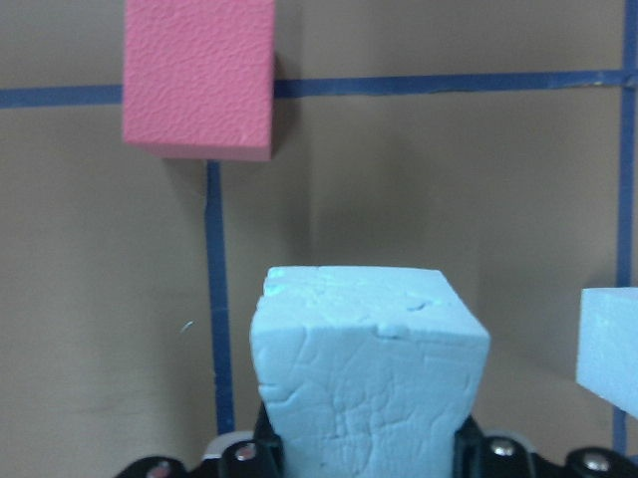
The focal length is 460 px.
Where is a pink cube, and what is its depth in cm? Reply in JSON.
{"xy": [200, 74], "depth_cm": 19.4}
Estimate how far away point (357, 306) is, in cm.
12.6
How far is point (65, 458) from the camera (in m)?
0.26
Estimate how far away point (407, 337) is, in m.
0.12
